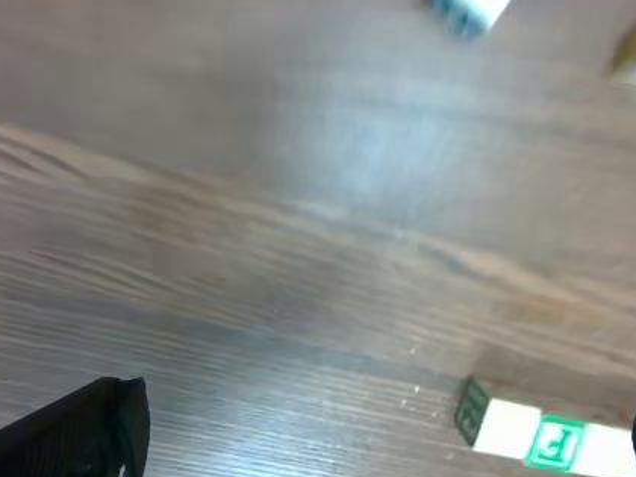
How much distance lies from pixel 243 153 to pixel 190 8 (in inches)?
2.81

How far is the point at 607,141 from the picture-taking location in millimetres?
264

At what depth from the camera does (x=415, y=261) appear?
26.2cm

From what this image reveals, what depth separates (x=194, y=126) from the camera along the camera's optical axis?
24.5 centimetres

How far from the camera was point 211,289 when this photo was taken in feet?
0.839

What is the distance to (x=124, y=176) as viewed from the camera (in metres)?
0.245

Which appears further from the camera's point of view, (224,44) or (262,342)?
(262,342)

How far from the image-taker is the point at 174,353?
0.848 ft

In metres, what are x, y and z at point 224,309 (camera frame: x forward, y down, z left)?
(0.257, 0.036, 0.046)

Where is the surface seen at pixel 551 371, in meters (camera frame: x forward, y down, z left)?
(0.278, 0.079, -0.139)

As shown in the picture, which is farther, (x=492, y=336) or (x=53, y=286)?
(x=492, y=336)

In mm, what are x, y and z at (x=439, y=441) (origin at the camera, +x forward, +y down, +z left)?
(278, 117, -71)

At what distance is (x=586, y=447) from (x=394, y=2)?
0.844ft

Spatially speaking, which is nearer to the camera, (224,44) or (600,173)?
(224,44)

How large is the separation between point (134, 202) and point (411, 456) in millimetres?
203

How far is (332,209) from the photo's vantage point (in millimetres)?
255

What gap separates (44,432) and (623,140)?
298 millimetres

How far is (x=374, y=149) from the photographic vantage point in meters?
0.252

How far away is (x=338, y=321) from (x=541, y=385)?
0.424ft

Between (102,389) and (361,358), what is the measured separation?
7.53 inches

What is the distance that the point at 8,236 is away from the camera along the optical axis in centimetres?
24.5
